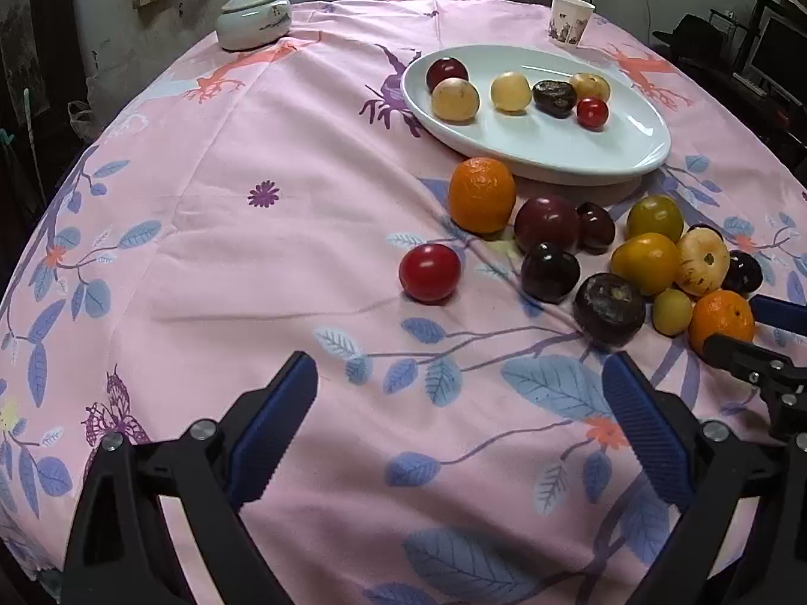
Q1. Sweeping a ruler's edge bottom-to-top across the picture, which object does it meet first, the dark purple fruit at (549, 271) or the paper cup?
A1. The dark purple fruit

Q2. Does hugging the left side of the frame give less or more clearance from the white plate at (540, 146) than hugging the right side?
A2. More

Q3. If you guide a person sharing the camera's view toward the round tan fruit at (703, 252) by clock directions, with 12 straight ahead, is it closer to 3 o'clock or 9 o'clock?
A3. 3 o'clock

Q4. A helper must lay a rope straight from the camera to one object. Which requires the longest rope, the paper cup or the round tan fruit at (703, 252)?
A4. The paper cup

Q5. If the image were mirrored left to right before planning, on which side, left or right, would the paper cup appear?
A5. Left

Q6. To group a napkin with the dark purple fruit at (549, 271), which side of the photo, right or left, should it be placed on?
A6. Right

